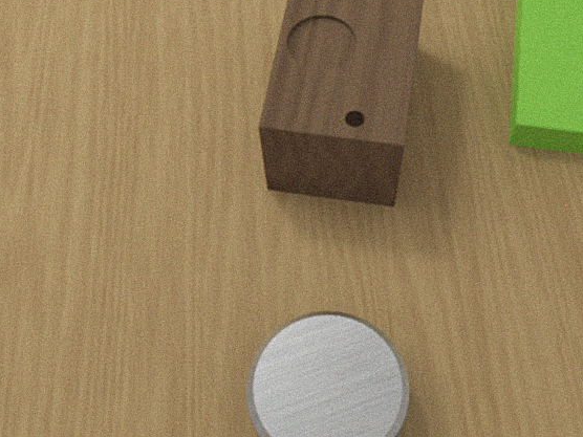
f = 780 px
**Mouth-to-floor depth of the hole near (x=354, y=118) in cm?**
0.9 centimetres

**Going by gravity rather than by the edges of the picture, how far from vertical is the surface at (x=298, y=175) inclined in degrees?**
0 degrees

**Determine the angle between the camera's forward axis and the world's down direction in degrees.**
27 degrees

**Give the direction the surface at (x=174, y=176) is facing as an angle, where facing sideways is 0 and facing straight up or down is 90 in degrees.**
90 degrees

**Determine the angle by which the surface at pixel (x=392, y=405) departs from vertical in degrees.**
90 degrees

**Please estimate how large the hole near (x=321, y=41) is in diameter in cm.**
4.0 centimetres

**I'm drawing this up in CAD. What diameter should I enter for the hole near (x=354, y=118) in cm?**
1.1 centimetres

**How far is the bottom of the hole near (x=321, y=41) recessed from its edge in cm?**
0.3 centimetres

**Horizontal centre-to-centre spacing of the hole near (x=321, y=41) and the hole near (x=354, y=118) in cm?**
5.7 centimetres

